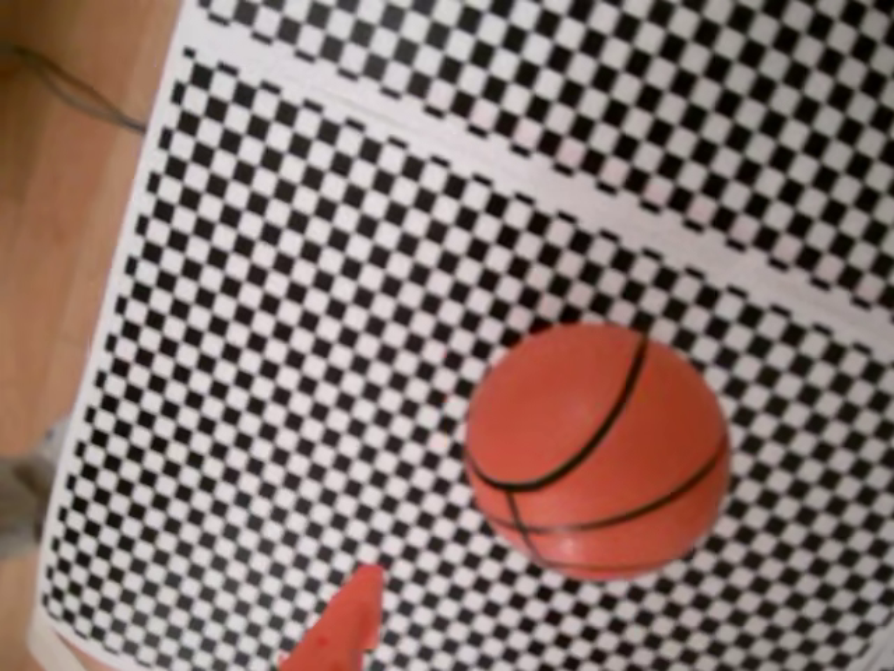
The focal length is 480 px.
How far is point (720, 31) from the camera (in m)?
0.127
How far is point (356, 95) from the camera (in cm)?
13.7
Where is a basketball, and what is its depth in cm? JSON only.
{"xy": [597, 443], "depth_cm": 9.4}
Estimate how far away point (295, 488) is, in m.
0.165
